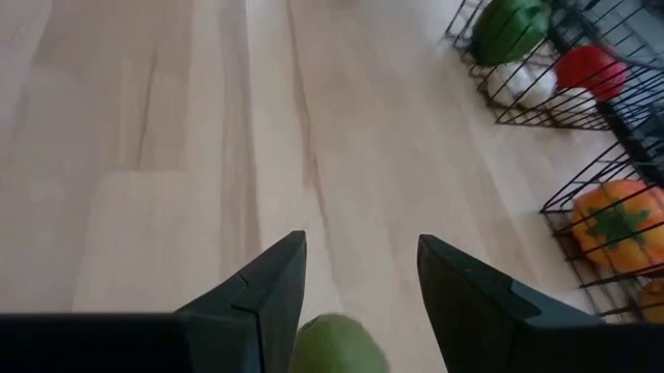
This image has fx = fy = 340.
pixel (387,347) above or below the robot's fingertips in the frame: below
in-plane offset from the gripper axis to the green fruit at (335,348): left: 10 millimetres / down: 71 millimetres
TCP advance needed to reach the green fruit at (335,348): 27 millimetres
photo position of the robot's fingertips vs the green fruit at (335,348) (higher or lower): higher
